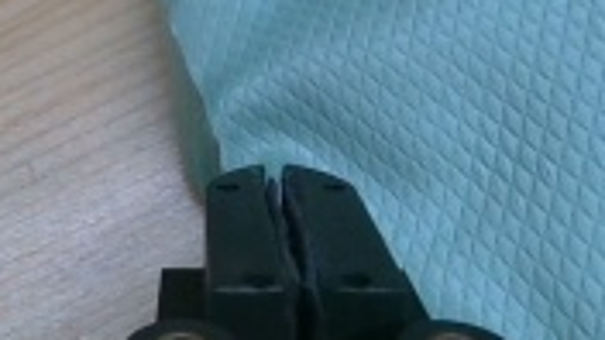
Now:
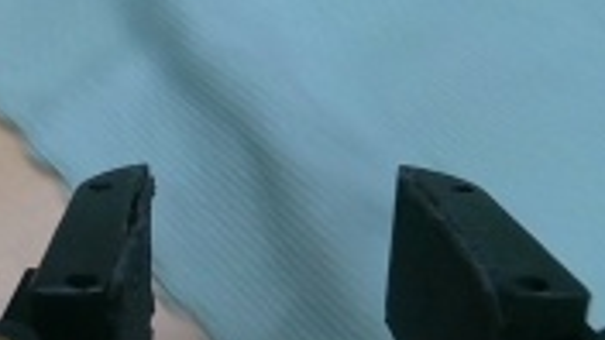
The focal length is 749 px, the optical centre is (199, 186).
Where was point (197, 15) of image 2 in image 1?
out of view
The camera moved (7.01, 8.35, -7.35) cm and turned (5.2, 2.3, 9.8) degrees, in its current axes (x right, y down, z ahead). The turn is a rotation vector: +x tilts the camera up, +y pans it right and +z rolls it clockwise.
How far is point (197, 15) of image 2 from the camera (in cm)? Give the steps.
Same point in image 1: out of view, so can't triangulate
Estimated depth: about 17.1 cm
